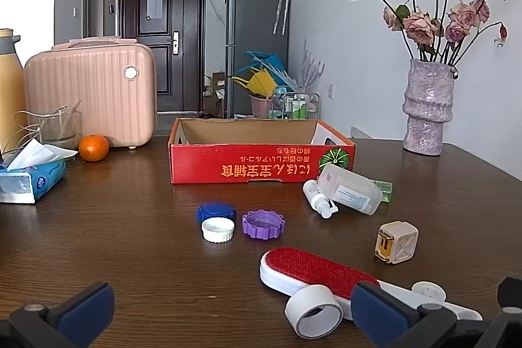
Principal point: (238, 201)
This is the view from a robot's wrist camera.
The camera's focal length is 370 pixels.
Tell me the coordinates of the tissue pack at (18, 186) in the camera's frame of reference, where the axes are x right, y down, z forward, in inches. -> (-13.8, -0.5, 21.0)
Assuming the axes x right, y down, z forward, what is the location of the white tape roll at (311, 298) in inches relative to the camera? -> (2.6, 3.4, 11.8)
